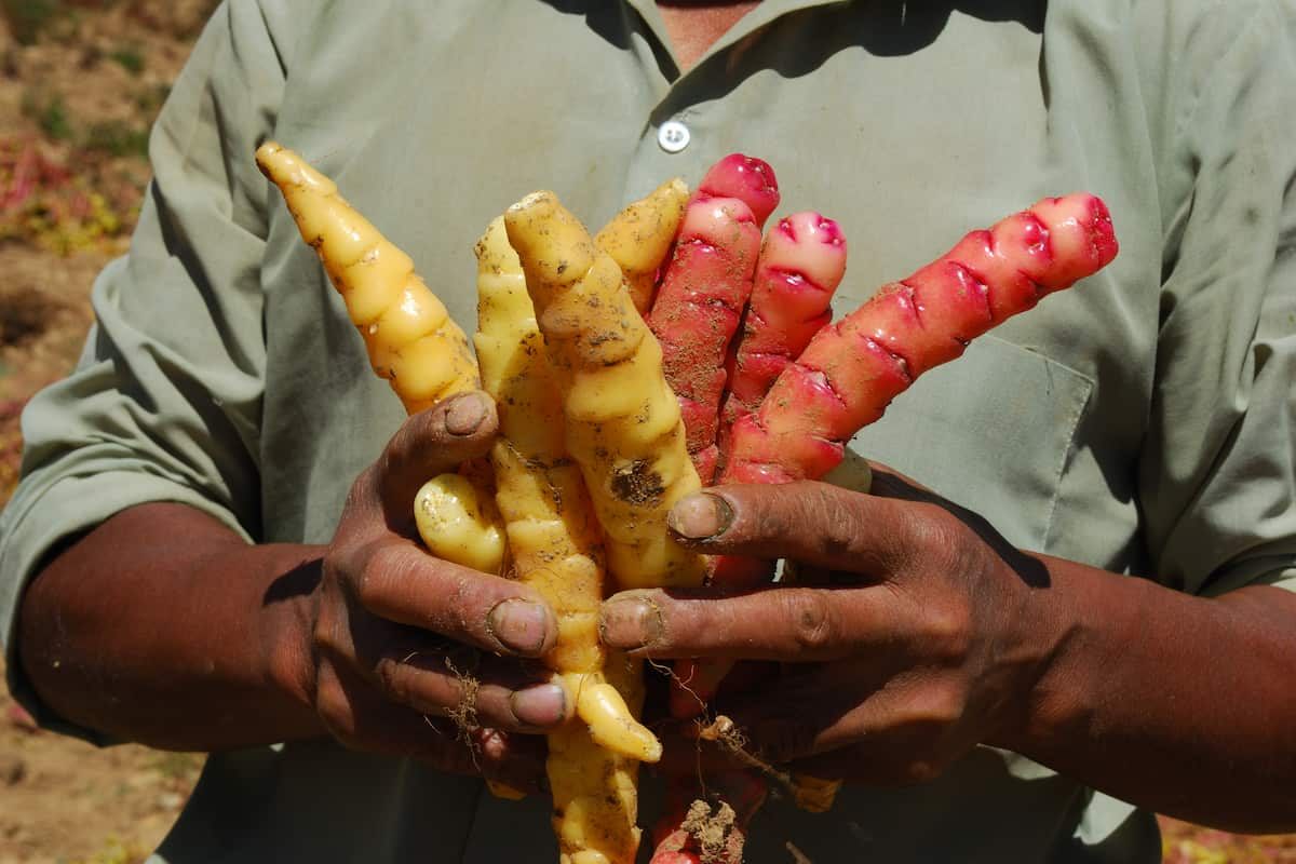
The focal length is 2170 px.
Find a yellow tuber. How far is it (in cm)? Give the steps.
Pixel: (396, 343)
Endpoints: (272, 142), (498, 569)
Apparent size = √((498 − 272)² + (569 − 142)²) = 483 px
True size ≈ 13.8 cm
Distance = focal length × true size / apparent size = 2170 × 13.8 / 483 = 62.0 cm
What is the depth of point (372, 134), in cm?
74.3
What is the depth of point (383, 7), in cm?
75.4
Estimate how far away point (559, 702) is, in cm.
58.3
